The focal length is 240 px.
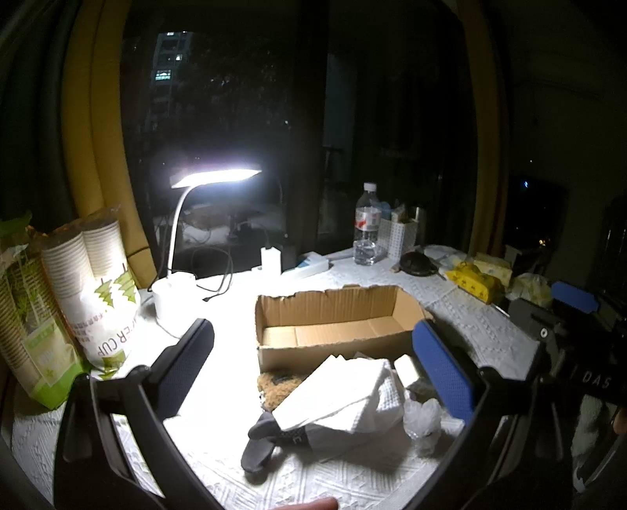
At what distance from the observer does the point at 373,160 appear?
0.78m

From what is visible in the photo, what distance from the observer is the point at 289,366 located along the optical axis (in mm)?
290

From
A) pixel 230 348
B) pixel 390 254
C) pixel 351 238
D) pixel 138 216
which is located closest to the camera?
pixel 230 348

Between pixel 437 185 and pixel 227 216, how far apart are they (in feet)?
3.43

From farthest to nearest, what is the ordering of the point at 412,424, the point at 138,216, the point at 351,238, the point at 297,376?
the point at 351,238 > the point at 138,216 > the point at 297,376 > the point at 412,424

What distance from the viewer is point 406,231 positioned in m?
0.67

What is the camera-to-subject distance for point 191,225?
1.573ft

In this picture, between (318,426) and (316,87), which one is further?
(316,87)

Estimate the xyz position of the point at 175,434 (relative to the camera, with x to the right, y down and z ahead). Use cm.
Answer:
(-15.9, 21.4, 18.6)

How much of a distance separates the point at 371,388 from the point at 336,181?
61.7 centimetres

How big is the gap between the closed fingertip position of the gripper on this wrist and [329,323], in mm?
305

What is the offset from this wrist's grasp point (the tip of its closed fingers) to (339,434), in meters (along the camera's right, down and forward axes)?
(0.029, 0.150, 0.061)

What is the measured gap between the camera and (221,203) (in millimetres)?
501

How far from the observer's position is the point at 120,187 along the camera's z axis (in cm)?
33.7

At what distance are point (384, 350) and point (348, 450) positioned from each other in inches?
5.96

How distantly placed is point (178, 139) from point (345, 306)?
52.3 centimetres

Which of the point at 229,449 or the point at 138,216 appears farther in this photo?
the point at 138,216

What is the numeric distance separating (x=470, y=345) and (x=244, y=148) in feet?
2.22

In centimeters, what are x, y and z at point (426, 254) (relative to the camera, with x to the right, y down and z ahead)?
(36.0, 0.4, 68.9)

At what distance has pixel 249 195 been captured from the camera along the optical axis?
21.59 inches

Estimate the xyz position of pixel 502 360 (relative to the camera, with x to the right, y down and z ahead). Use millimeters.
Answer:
(347, 195, 299)

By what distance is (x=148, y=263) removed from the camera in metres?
0.44

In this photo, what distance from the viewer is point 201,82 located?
432 millimetres

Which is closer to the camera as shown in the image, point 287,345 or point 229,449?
point 229,449

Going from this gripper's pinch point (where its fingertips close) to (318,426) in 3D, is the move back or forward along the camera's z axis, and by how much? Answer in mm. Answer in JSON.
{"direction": "forward", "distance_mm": 66}

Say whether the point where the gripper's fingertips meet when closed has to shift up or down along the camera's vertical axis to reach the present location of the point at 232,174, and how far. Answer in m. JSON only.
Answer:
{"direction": "up", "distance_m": 0.142}

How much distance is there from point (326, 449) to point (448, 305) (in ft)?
1.35
